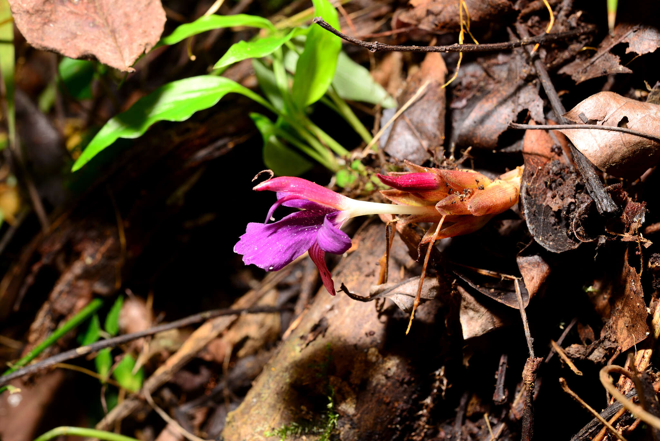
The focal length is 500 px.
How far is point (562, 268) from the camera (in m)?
0.156
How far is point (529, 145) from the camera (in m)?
0.162
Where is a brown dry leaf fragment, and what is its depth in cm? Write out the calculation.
Location: (549, 190)
Opposite edges: (532, 121), (557, 252)
Span in the image = √((557 - 532)² + (252 - 121)²) = 133 px
Actual span ≈ 4.2 cm
Distance from the camera = focal length × actual span / span in the image = 500 × 4.2 / 133 = 15.8 cm
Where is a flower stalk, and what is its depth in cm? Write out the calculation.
Location: (408, 197)
Opposite edges: (236, 245), (519, 189)
Span in the image = √((519 - 236)² + (245 - 189)²) = 288 px
Actual span ≈ 8.3 cm
Distance from the camera = focal length × actual span / span in the image = 500 × 8.3 / 288 = 14.4 cm
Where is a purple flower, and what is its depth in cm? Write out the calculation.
Location: (307, 226)
Opposite edges: (234, 248), (431, 206)
Span in the image = √((431 - 234)² + (248 - 206)²) = 201 px
Actual span ≈ 5.8 cm
Distance from the camera = focal length × actual span / span in the image = 500 × 5.8 / 201 = 14.4 cm
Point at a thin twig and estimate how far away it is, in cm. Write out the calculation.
Location: (453, 46)
Opposite edges: (313, 20), (592, 30)
Span in the image = √((592 - 313)² + (30 - 20)²) = 279 px
Actual span ≈ 8.6 cm
Distance from the camera = focal length × actual span / span in the image = 500 × 8.6 / 279 = 15.4 cm
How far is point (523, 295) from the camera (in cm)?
14.9
